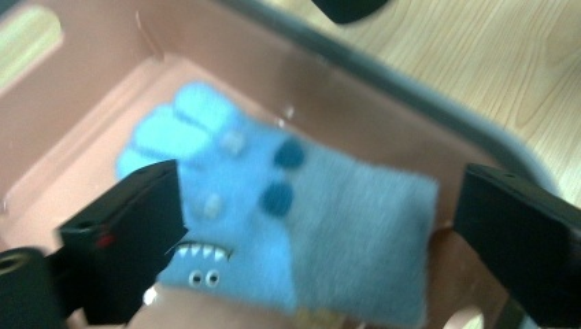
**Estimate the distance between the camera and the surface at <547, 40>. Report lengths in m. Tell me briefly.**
It's about 0.22 metres away.

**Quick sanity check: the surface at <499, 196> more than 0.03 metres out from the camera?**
Yes.

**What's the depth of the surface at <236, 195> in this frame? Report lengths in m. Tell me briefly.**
Maybe 0.12 metres.

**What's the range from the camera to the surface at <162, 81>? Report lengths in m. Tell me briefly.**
Roughly 0.22 metres.

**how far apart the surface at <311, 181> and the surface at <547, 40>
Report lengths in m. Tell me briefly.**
About 0.23 metres.

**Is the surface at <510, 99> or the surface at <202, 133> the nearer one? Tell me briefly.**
the surface at <202, 133>

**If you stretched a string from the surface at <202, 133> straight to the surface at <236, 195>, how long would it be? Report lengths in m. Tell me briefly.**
0.03 metres

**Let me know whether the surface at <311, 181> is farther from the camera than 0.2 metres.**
No.

